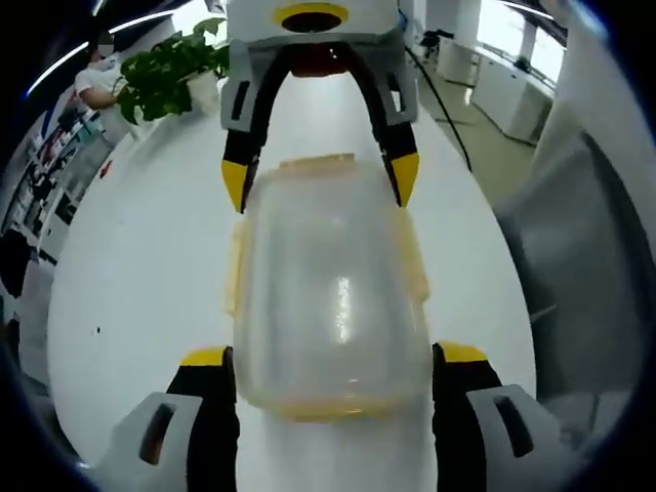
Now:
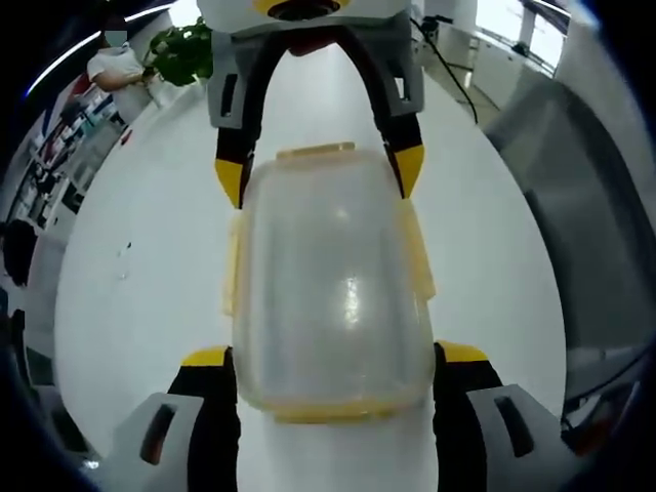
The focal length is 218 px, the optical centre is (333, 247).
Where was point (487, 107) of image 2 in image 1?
[487, 126]
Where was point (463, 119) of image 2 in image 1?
[471, 192]
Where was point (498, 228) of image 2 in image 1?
hidden
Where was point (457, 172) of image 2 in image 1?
[448, 305]
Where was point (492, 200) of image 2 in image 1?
[485, 341]
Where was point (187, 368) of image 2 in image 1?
on the gripper
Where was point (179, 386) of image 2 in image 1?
on the gripper
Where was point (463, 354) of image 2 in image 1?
on the gripper
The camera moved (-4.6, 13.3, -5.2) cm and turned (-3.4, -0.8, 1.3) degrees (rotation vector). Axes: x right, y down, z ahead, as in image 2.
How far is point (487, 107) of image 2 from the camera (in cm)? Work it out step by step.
Same point in image 1: (487, 126)
Lens distortion: too large to triangulate
Estimated depth: about 161.3 cm
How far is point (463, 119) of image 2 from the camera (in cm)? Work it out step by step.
Same point in image 1: (471, 192)
Lens distortion: too large to triangulate
Estimated depth: about 27.9 cm
